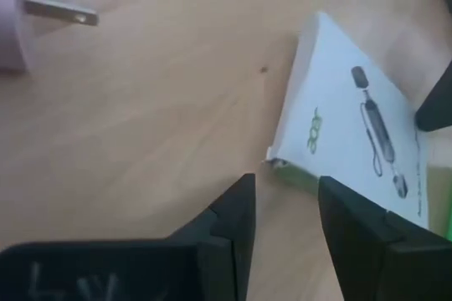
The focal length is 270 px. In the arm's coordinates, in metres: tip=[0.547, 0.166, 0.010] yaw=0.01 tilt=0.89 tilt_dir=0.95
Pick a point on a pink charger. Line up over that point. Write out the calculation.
Pink charger: pixel (13, 30)
Going straight down, the gripper lands at: (275, 196)
Gap right in the image ≈ -0.090 m
Gap up in the image ≈ 0.029 m
Image right, in the arm's axes = (cos(yaw), sin(yaw)) = (cos(0.01), sin(0.01)) = (1.000, 0.010)
Image up, in the arm's axes = (-sin(yaw), cos(yaw)) = (-0.010, 1.000)
Move = gap right × image right + gap up × image up = -0.090 × (1.000, 0.010) + 0.029 × (-0.010, 1.000) = (-0.090, 0.028) m
New position = tip + move = (0.547, 0.166) + (-0.090, 0.028) = (0.457, 0.194) m
Distance to move = √((-0.090)² + 0.028²) = 0.094 m
Already lined up (within 0.02 m)? 0.094 ≥ 0.02, so no
